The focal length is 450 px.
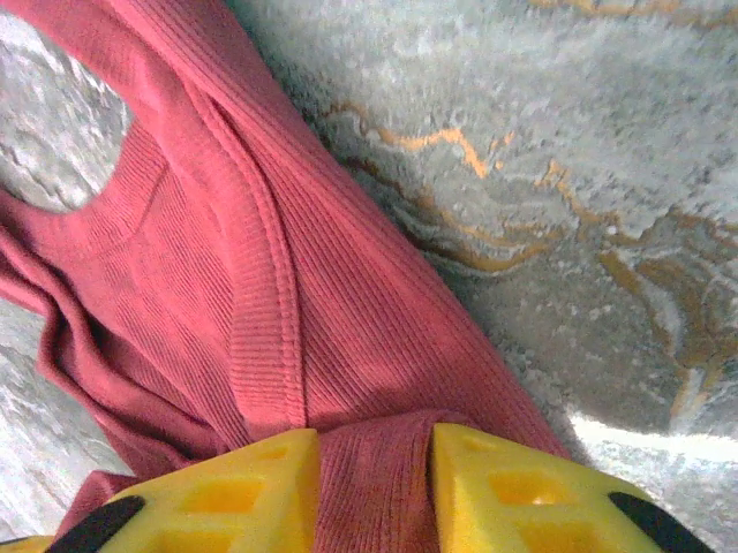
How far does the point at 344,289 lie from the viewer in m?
0.10

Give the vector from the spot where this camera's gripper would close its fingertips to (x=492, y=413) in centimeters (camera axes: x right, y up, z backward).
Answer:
(2.5, 0.6, -0.2)

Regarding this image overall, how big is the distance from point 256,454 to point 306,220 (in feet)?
0.17

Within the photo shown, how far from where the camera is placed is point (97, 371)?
0.19 m

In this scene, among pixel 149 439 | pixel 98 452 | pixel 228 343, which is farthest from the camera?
pixel 98 452

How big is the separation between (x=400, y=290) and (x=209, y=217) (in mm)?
67

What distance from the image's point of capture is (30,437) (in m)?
0.31

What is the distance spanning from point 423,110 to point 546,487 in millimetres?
74

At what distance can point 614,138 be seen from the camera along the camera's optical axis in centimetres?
7.7

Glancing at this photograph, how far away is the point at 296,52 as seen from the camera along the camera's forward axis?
4.11 inches

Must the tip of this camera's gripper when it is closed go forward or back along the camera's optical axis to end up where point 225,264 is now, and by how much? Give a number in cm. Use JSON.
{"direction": "forward", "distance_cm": 4.1}

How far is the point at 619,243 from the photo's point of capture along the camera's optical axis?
82 millimetres

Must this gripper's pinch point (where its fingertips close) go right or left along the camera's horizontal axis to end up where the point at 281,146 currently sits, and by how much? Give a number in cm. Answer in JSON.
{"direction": "left", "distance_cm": 2.0}

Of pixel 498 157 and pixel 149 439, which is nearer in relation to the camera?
pixel 498 157

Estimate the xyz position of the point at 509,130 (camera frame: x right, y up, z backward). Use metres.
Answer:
(0.027, 0.028, -0.086)

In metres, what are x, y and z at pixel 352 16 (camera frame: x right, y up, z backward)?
(-0.004, 0.055, -0.095)

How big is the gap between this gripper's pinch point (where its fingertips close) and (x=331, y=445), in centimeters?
1.1

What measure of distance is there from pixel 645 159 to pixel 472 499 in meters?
0.06

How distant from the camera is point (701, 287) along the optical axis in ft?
0.26

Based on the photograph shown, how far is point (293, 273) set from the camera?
10.4 centimetres

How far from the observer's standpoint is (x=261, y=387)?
0.11 meters

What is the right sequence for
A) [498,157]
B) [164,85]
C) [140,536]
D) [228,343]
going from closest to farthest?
[140,536] → [498,157] → [164,85] → [228,343]

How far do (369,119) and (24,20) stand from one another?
0.14 meters

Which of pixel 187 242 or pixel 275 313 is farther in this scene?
pixel 187 242

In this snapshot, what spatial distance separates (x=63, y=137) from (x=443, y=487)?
0.589 feet

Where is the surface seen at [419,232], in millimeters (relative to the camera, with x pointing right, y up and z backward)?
(11, 10, -103)

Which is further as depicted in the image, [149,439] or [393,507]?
[149,439]
